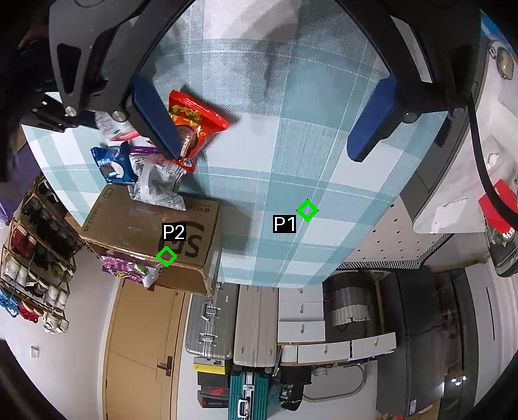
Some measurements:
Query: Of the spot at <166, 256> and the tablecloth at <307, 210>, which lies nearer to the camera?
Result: the spot at <166, 256>
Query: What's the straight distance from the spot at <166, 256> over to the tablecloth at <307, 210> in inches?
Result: 8.9 inches
